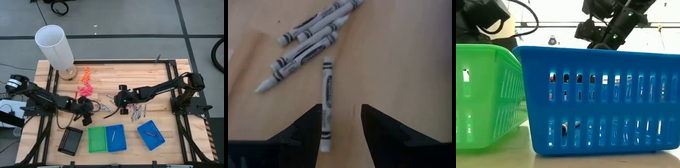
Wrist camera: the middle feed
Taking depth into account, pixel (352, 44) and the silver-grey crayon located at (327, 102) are 64 millimeters apart.
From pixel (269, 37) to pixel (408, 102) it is 148 millimeters.
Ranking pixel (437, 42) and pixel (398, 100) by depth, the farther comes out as pixel (437, 42).
